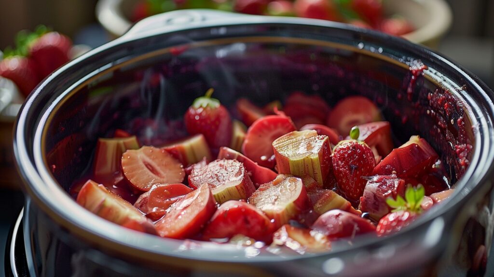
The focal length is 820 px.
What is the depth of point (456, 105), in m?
0.427
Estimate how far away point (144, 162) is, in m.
0.464
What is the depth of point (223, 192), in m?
0.422
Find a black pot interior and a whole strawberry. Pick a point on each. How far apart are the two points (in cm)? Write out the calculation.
Black pot interior: at (259, 81), depth ≈ 53.1 cm
Whole strawberry: at (352, 165), depth ≈ 43.6 cm
Difference across the image ≈ 7.0 cm
Depth difference = 53.1 - 43.6 = 9.5 cm
Straight-line distance = √(difference across the image² + depth difference²) = √(7.0² + 9.5²) = 11.8 cm
